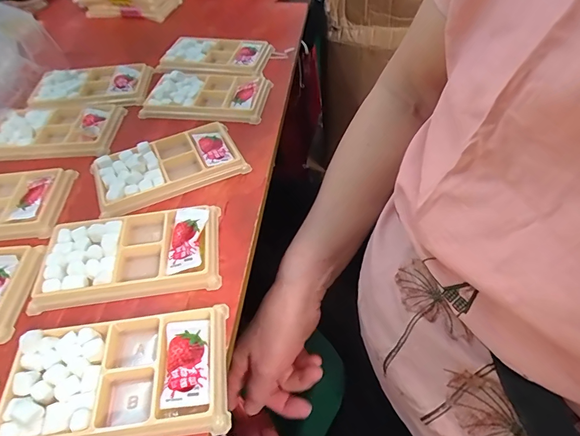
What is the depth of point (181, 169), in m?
0.35
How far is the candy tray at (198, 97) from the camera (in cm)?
44.3
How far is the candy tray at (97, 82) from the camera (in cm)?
46.0
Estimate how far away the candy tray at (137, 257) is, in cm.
30.1
